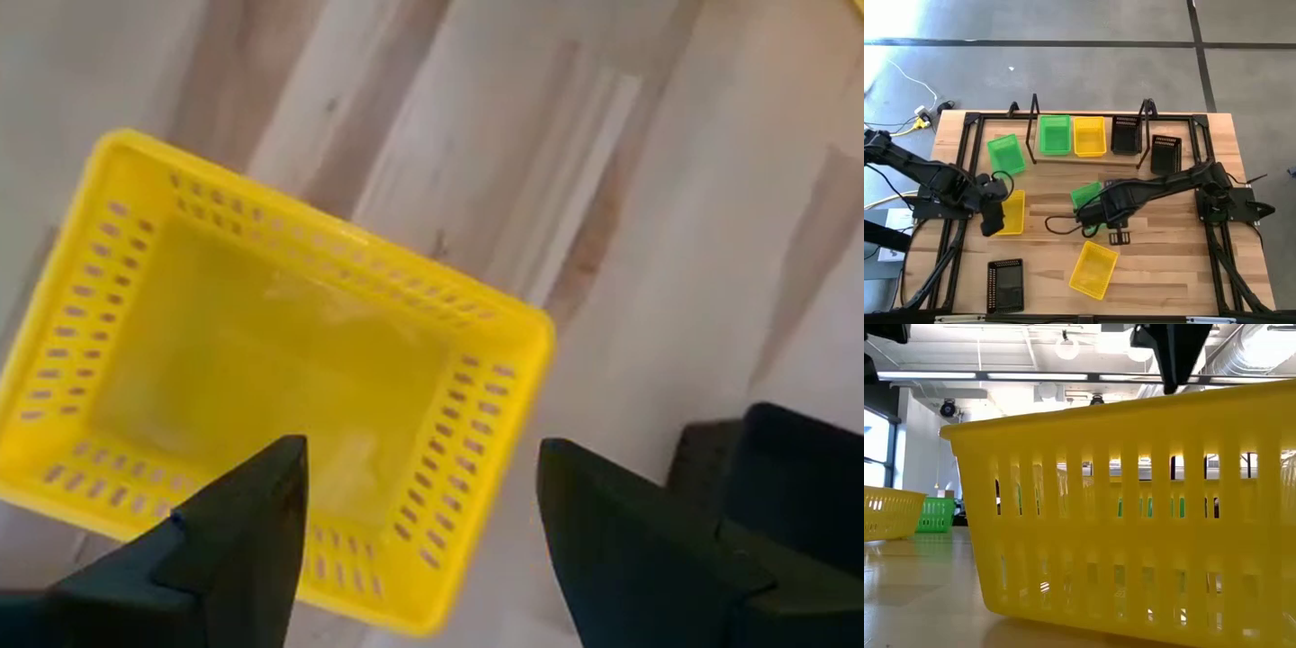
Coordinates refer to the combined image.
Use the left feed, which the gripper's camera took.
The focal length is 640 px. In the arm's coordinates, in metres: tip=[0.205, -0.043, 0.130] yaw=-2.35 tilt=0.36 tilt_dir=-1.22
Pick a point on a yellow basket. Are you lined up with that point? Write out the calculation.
Yellow basket: pixel (266, 373)
Going straight down, the gripper lands at: (347, 398)
Offset right in the image ≈ -0.032 m
Offset up in the image ≈ 0.011 m
Image right, in the arm's axes = (cos(yaw), sin(yaw)) = (cos(-2.35), sin(-2.35)) = (-0.703, -0.711)
Image up, in the arm's axes = (-sin(yaw), cos(yaw)) = (0.711, -0.703)
Move = offset right × image right + offset up × image up = -0.032 × (-0.703, -0.711) + 0.011 × (0.711, -0.703) = (0.030, 0.015) m
Target = tip + move = (0.205, -0.043) + (0.030, 0.015) = (0.235, -0.028) m
Length of the move = √(0.030² + 0.015²) = 0.034 m
Lined up (within 0.02 m)? 0.034 ≥ 0.02, so no
